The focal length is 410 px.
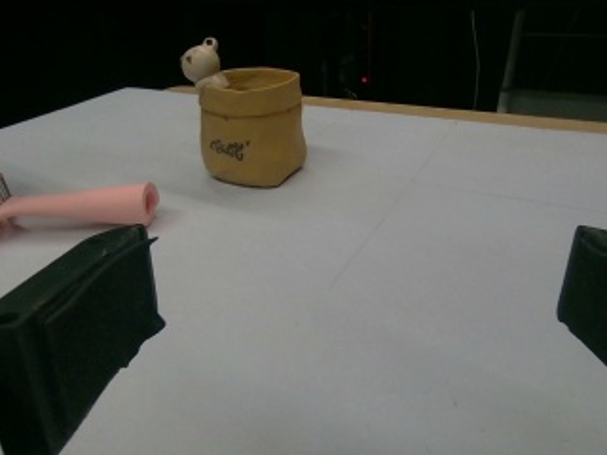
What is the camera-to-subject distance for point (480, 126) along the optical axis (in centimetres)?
40.1

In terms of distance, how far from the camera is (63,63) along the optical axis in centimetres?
122.5

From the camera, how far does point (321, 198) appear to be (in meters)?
0.304

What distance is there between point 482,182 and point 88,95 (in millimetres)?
1350

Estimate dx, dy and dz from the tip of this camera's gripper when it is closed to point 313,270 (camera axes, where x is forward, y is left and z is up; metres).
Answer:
(0.121, 0.008, -0.016)

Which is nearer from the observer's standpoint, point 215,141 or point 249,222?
point 249,222

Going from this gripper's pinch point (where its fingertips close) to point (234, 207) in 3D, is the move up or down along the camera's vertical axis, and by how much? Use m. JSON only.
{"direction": "up", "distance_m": 0.023}

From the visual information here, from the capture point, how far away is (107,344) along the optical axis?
75 millimetres

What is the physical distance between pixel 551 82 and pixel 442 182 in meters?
1.475

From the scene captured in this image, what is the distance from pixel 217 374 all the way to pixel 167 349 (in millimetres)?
30

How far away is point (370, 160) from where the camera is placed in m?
0.353

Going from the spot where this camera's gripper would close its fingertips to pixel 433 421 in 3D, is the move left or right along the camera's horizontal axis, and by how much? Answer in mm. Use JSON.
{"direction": "right", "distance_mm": 35}

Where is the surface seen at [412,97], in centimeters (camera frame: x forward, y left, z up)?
(181.2, -48.6, 57.8)

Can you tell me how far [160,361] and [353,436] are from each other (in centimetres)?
9.3

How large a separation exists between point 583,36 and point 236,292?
64.49 inches

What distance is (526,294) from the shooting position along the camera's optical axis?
20.1cm

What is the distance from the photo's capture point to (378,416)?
15.5cm

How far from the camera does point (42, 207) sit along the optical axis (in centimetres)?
28.3

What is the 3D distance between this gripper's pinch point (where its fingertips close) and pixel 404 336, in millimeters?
91

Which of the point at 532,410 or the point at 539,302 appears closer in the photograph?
the point at 532,410

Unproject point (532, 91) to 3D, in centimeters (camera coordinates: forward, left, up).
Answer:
(148.1, -84.6, 50.2)

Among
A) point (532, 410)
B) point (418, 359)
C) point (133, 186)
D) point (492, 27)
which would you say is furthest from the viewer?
point (492, 27)

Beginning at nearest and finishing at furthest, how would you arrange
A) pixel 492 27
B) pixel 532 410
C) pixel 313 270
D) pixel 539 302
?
1. pixel 532 410
2. pixel 539 302
3. pixel 313 270
4. pixel 492 27

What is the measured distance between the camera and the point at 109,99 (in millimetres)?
592

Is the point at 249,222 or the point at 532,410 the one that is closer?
the point at 532,410

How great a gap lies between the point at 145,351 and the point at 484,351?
15.3 cm

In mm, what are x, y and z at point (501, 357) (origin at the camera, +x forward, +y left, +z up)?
(171, -85, -55)
